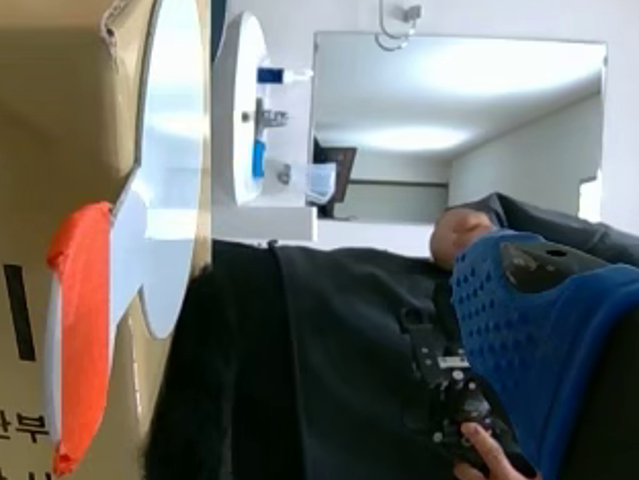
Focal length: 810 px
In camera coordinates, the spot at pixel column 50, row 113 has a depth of 11 cm.
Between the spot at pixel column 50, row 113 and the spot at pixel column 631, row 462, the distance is 8 cm.
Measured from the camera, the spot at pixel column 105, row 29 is 10 cm away.
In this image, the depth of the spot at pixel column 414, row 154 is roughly 300 cm.
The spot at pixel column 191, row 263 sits 18 cm from the camera.
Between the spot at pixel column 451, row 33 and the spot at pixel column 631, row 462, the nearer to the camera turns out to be the spot at pixel column 631, row 462.
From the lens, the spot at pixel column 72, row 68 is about 10 cm away.
